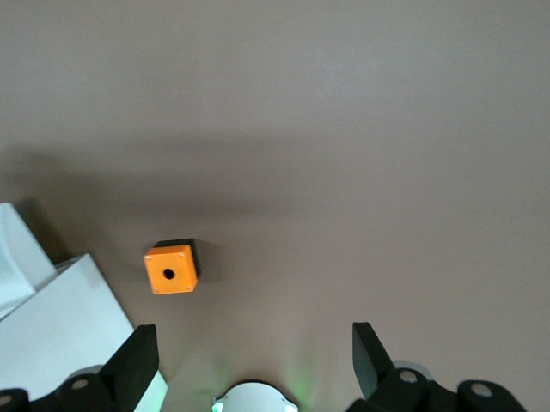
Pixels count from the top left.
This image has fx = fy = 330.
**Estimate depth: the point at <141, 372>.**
approx. 132 mm

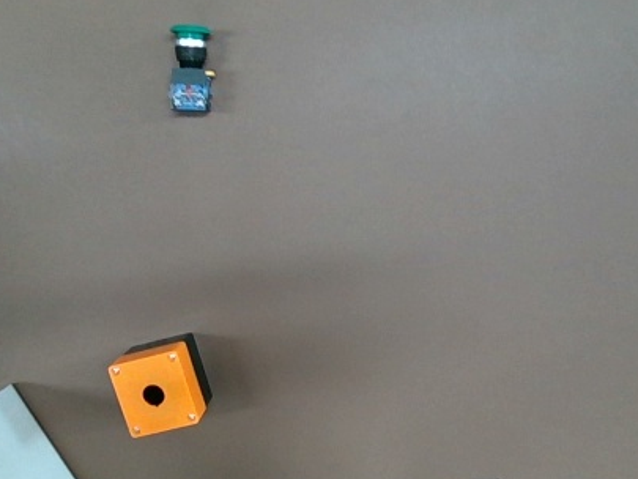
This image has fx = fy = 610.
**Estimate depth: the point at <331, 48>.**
approx. 600 mm

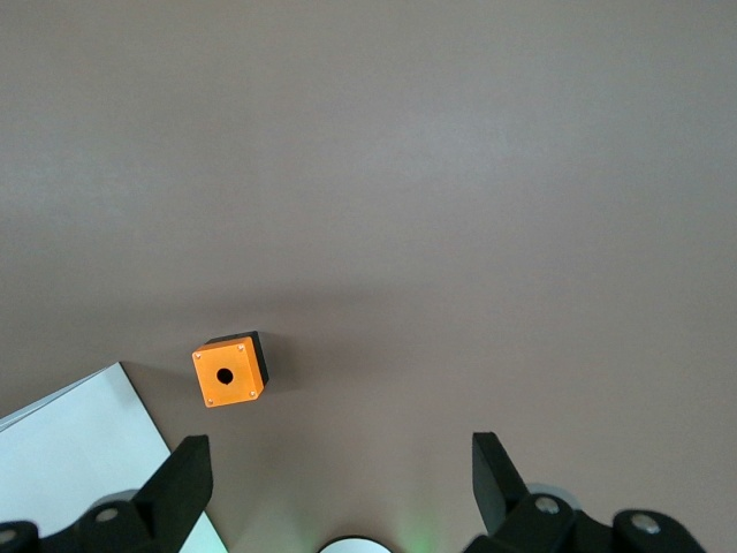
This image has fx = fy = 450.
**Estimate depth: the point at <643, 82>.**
approx. 570 mm

